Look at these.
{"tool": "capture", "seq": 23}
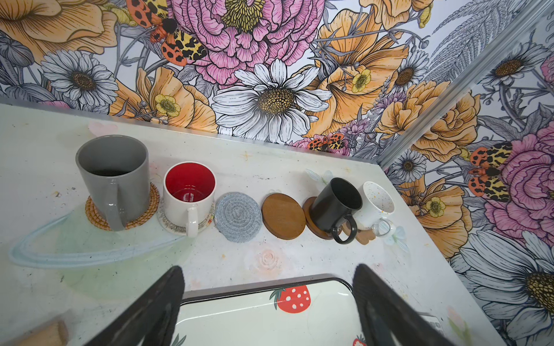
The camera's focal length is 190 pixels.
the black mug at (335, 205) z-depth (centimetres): 41.1
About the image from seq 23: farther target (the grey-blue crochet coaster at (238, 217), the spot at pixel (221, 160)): spot at pixel (221, 160)
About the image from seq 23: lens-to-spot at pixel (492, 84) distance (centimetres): 56.6
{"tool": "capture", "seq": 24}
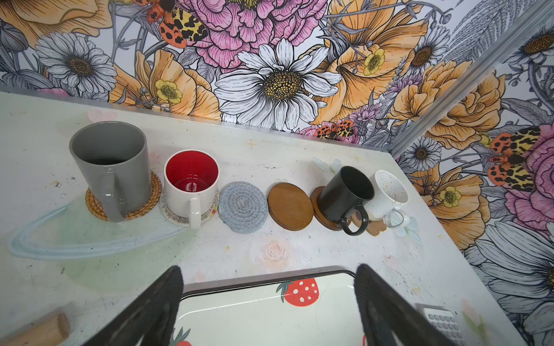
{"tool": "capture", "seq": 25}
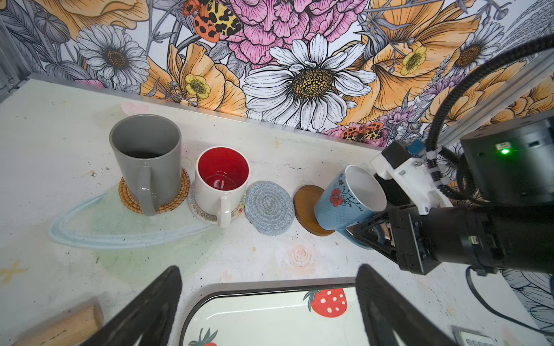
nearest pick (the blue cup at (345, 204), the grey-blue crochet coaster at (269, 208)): blue cup
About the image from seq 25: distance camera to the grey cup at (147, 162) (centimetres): 23.4
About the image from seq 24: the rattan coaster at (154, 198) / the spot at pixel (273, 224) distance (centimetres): 22.6
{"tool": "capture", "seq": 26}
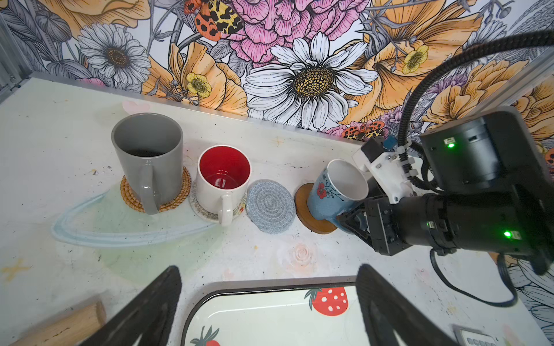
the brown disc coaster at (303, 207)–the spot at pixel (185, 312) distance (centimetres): 25.3
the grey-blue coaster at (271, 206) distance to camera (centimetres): 38.5
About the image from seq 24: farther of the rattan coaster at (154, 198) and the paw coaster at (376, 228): paw coaster
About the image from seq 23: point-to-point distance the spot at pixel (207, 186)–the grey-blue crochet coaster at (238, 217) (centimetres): 9.4
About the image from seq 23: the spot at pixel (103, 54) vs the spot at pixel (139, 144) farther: spot at pixel (103, 54)
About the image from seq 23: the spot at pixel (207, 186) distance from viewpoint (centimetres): 36.7
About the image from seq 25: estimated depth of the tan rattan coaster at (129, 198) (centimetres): 31.1
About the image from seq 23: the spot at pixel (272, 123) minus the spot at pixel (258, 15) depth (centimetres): 20.3
